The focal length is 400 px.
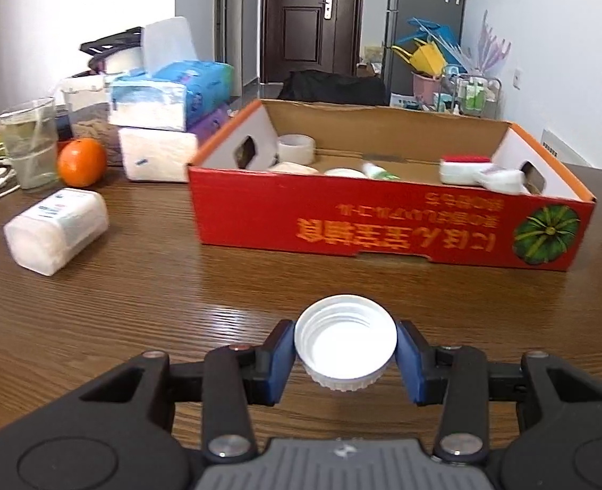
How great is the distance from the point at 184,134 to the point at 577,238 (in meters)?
0.383

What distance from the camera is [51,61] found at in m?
2.401

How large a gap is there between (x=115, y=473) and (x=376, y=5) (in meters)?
4.621

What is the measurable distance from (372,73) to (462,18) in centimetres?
152.5

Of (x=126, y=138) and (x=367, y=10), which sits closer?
(x=126, y=138)

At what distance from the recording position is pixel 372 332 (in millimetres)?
146

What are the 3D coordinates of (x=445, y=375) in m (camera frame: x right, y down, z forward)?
(0.037, 0.034, 0.095)

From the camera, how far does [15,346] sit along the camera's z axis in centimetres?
21.9

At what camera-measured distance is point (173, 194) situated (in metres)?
0.401

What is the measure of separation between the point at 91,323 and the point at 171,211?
6.14 inches

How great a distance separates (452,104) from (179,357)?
188.7 centimetres

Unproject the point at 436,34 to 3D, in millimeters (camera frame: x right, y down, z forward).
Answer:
(798, -1288, 2078)

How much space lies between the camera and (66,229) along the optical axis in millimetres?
283

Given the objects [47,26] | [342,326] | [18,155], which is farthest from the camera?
[47,26]

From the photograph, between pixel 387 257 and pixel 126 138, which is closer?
pixel 387 257

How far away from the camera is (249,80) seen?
4.090 meters

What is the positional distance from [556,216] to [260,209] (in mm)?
226

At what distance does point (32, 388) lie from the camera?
193 mm

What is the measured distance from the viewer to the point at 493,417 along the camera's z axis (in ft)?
0.590

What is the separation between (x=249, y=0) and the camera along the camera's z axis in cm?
359.7

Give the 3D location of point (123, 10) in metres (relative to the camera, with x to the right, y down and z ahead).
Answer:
(-1.264, -1.558, 2.166)

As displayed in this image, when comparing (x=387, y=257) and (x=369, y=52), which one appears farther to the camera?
(x=369, y=52)

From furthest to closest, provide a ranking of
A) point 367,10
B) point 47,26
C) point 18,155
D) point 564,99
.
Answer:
point 367,10 > point 47,26 > point 564,99 > point 18,155
